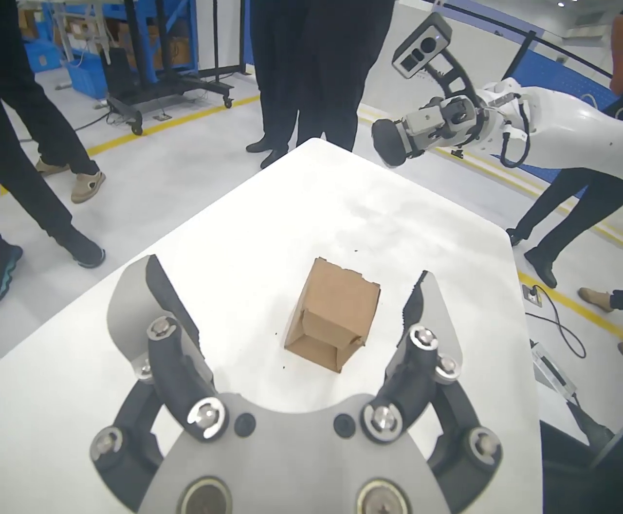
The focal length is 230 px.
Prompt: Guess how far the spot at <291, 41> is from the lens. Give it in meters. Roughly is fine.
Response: 1.06

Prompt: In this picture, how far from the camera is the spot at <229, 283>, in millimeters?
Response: 319

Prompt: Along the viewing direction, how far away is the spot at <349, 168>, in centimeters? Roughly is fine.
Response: 60

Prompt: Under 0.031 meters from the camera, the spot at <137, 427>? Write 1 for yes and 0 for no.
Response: 0

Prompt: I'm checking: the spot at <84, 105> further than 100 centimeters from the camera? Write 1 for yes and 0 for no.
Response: 1

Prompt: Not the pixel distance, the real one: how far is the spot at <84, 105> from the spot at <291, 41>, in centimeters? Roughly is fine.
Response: 202

